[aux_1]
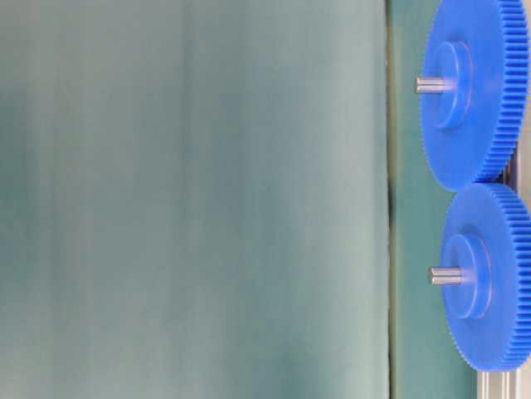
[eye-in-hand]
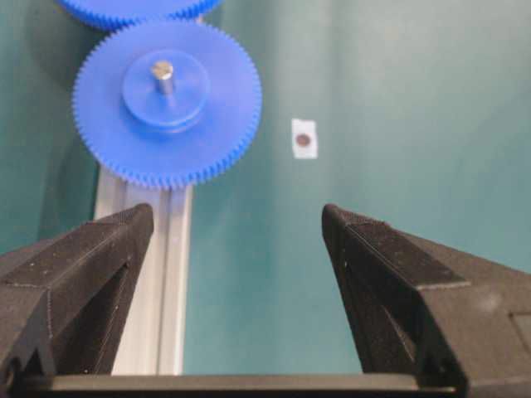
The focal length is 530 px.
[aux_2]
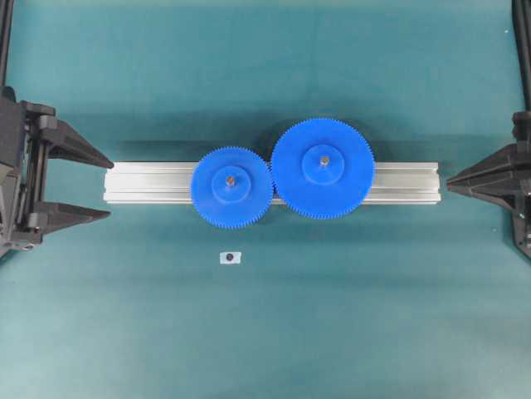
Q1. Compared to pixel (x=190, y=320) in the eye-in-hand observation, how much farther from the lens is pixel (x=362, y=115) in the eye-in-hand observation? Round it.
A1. 2 inches

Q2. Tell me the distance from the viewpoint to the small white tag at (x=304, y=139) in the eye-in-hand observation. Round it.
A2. 15 inches

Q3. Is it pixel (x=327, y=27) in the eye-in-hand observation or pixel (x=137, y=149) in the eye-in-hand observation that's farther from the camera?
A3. pixel (x=327, y=27) in the eye-in-hand observation

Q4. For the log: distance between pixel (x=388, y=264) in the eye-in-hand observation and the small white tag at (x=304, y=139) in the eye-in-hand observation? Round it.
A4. 11 inches

